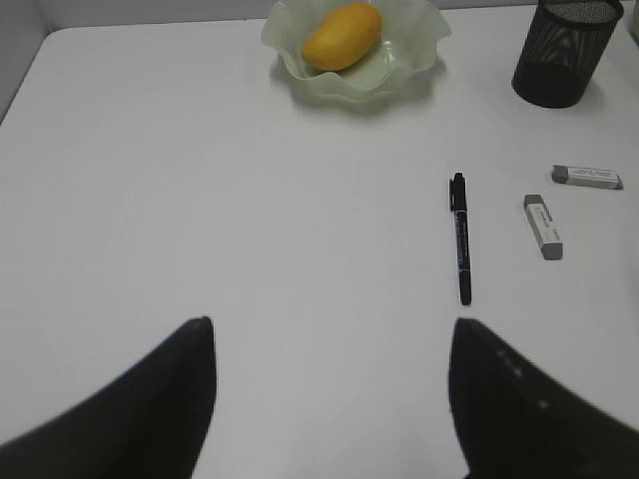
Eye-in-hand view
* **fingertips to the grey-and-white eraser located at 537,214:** 37.7 centimeters
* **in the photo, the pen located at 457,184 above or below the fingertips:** above
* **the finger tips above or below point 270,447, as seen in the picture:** above
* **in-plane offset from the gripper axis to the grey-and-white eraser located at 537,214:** 19.0 centimeters right / 7.7 centimeters down
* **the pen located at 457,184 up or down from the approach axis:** down
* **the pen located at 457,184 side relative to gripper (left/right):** right
